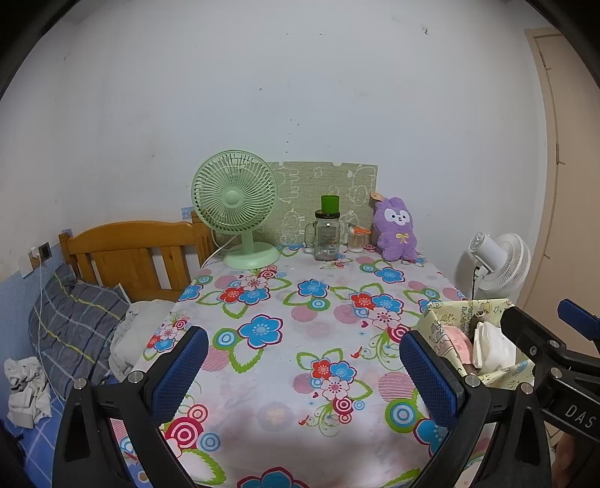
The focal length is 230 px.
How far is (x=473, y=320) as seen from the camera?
30.6 cm

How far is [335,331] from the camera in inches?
16.09

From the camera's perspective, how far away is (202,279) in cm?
58.3

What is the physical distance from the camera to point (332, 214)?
0.64 m

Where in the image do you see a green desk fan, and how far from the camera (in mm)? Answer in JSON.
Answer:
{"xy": [235, 210], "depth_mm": 528}

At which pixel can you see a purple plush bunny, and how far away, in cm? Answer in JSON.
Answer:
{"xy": [396, 230], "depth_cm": 67.2}

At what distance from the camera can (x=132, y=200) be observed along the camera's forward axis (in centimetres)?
70.2

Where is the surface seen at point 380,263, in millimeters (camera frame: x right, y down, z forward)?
(232, 4, 664)

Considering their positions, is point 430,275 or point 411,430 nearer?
point 411,430

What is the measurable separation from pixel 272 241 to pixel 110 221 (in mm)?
730

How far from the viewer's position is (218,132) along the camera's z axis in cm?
63.8

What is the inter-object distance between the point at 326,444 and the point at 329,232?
53.7 cm

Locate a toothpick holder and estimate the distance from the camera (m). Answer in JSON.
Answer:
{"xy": [356, 240], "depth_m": 0.732}

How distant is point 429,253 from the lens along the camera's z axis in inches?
33.25

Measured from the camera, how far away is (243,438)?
218 millimetres

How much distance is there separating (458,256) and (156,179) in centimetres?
126.4

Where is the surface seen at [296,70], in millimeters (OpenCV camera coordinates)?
(-20, -624, 557)

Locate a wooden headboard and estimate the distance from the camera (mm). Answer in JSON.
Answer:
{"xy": [131, 255], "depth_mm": 764}

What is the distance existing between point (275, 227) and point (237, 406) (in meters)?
0.61

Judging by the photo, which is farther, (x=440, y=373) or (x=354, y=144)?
(x=354, y=144)

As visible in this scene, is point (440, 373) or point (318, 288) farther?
point (318, 288)
